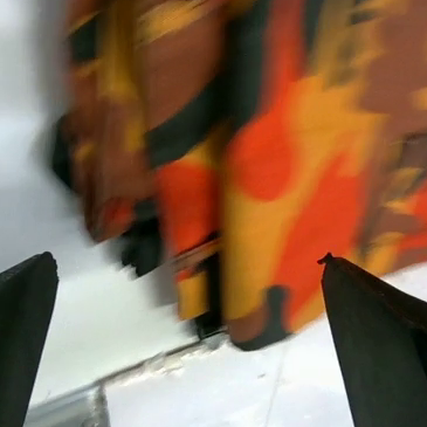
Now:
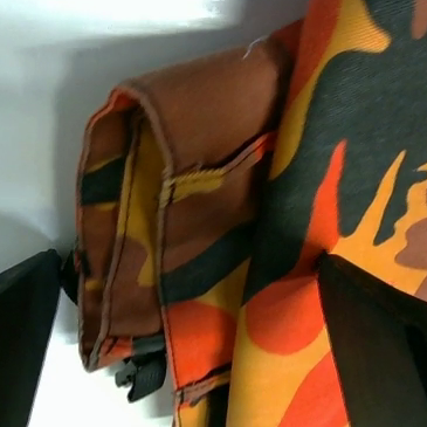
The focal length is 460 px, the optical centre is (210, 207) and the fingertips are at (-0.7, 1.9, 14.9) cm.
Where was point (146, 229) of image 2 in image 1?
[132, 85]
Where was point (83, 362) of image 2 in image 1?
[91, 234]
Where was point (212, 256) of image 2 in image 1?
[193, 106]
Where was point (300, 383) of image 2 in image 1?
[284, 231]
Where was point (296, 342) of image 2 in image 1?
[279, 186]
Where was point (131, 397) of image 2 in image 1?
[134, 275]
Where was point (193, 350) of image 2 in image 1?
[186, 213]
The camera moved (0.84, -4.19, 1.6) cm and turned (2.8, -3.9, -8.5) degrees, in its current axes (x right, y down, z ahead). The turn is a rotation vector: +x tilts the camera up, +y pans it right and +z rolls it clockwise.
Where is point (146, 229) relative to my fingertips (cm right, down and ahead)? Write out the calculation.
In image 1: (132, 85)
Lens distortion: small
Without the rotation = (132, 85) rotated by (-2.8, 3.9, 8.5) degrees = (181, 102)
Shift in y = 102 - 229 = -127 px
Pixels from centre = 102 - 207 = -105 px
Depth = (focal length * move down - pixels from centre * move ahead) / shift = (460 * (-4.19) - (-105) * 1.6) / (-127) = (-1927.4 - (-168)) / (-127) = -1759.4 / (-127) = 13.9 cm
Right of the camera = (x - centre x) * depth / focal length = (146 - 210) * 13.9 / 460 = -1.9 cm
Down from the camera = (y - centre y) * depth / focal length = (229 - 207) * 13.9 / 460 = 0.7 cm
Offset = (right, down, depth) - fingertips = (-1.9, 0.7, 13.9) - (-0.7, 1.9, 14.9) = (-1.2, -1.2, -1.0) cm
If I closed now, would that point be between the fingertips? maybe
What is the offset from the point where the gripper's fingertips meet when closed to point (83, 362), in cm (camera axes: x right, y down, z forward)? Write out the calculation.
In image 1: (91, 234)
Lens distortion: small
Without the rotation = (91, 234) rotated by (-2.8, 3.9, 8.5) degrees = (119, 241)
Shift in y = 241 - 362 = -121 px
Pixels from centre = 241 - 207 = 34 px
Depth = (focal length * move down - pixels from centre * move ahead) / shift = (460 * (-4.19) - 34 * 1.6) / (-121) = (-1927.4 - 54.4) / (-121) = -1981.8 / (-121) = 16.4 cm
Right of the camera = (x - centre x) * depth / focal length = (83 - 210) * 16.4 / 460 = -4.5 cm
Down from the camera = (y - centre y) * depth / focal length = (362 - 207) * 16.4 / 460 = 5.5 cm
Offset = (right, down, depth) - fingertips = (-4.5, 5.5, 16.4) - (-0.7, 1.9, 14.9) = (-3.8, 3.6, 1.5) cm
If I closed now, would that point be between the fingertips? no
